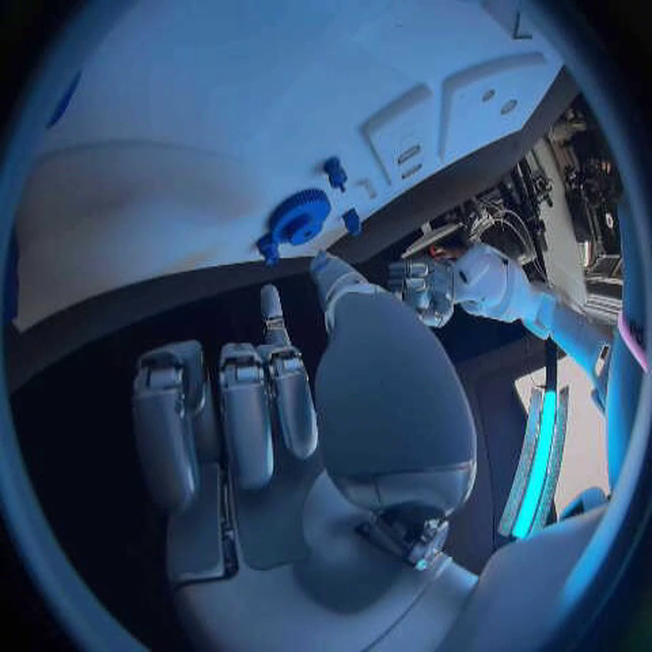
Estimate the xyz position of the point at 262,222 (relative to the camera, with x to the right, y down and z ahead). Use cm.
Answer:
(-5.1, -7.4, 14.6)

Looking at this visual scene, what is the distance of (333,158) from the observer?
0.366 feet

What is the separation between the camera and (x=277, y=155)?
0.088m

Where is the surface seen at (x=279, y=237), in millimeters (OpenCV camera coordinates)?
(-39, -67, 159)

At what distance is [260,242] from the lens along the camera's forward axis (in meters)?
0.167

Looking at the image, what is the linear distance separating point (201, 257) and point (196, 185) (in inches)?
2.97

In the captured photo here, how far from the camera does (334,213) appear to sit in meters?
0.201

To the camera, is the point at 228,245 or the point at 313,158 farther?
the point at 228,245

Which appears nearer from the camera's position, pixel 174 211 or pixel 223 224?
pixel 174 211

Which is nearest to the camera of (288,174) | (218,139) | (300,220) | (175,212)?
(218,139)

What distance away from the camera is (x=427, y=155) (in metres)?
0.136

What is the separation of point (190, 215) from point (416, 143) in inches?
7.01

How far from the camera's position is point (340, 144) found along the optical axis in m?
0.101

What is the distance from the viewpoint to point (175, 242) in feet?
0.332

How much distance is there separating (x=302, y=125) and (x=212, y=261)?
12.9 cm

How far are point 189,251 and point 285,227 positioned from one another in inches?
3.34

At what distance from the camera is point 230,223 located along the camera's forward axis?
123 mm

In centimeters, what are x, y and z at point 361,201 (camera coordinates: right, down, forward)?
(5.0, -12.2, 20.0)

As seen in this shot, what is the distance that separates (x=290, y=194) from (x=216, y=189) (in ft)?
0.199

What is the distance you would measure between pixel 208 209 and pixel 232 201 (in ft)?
0.056

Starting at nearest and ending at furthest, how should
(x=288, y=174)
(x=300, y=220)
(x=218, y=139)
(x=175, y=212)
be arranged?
(x=218, y=139)
(x=175, y=212)
(x=288, y=174)
(x=300, y=220)

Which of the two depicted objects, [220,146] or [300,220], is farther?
[300,220]

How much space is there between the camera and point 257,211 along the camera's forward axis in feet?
0.422
